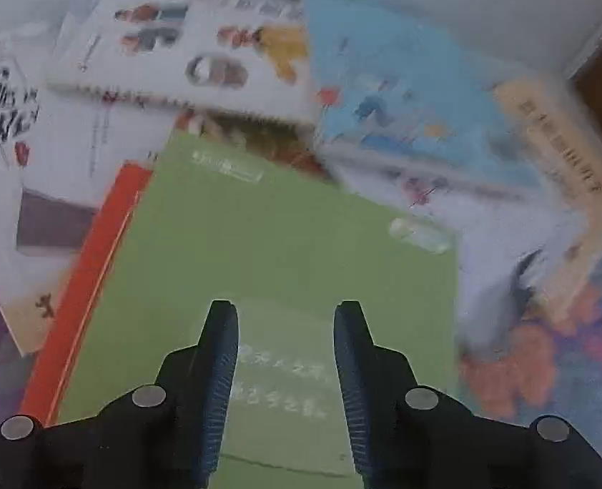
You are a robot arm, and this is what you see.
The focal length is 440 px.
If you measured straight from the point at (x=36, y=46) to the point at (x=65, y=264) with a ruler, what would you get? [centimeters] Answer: It's about 16.6cm.
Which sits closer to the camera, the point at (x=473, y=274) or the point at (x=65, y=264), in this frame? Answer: The nearer one is the point at (x=65, y=264).
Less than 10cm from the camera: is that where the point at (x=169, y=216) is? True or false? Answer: False.
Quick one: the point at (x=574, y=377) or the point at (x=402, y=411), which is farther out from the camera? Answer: The point at (x=574, y=377) lies farther out.
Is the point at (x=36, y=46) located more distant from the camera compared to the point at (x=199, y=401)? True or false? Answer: True.
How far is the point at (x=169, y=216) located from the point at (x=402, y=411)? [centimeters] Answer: I get 14.9cm.
